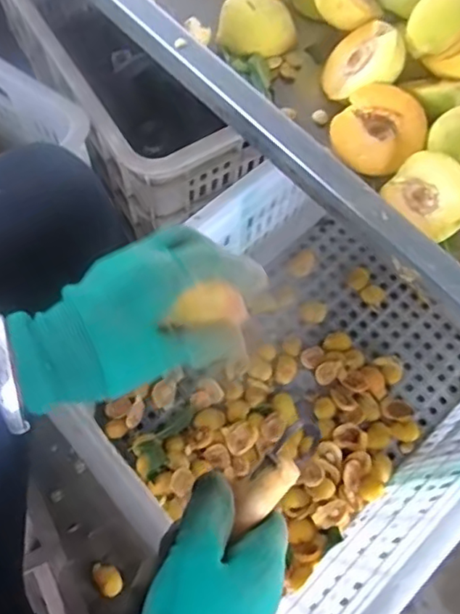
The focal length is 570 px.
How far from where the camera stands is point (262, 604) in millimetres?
297

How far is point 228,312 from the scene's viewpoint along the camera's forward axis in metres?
0.325

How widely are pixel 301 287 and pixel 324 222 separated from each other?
11.7 centimetres

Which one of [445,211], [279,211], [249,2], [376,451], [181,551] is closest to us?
[181,551]

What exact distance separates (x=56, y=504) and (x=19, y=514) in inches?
14.59

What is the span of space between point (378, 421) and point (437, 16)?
0.506 meters

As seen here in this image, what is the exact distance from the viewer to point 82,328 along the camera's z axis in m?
0.298

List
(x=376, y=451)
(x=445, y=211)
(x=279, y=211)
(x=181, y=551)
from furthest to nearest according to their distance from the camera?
1. (x=376, y=451)
2. (x=279, y=211)
3. (x=445, y=211)
4. (x=181, y=551)

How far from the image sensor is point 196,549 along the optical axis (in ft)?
0.972

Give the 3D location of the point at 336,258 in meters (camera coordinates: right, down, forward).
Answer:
(0.157, -0.072, 0.848)

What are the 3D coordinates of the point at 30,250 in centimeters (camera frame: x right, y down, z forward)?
(-12.5, -3.6, 35.1)

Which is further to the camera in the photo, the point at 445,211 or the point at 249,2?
the point at 249,2

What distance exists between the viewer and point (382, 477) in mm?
729

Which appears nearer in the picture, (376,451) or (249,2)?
(249,2)

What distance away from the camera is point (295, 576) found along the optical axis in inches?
26.27

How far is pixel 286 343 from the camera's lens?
789 mm

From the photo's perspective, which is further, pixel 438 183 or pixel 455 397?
pixel 455 397

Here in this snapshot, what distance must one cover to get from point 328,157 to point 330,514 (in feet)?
1.547

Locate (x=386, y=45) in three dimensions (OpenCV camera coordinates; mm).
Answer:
(116, -195, 417)

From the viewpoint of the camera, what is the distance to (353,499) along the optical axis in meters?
0.715

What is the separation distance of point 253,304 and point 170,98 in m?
0.299

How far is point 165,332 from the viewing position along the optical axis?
0.309 metres
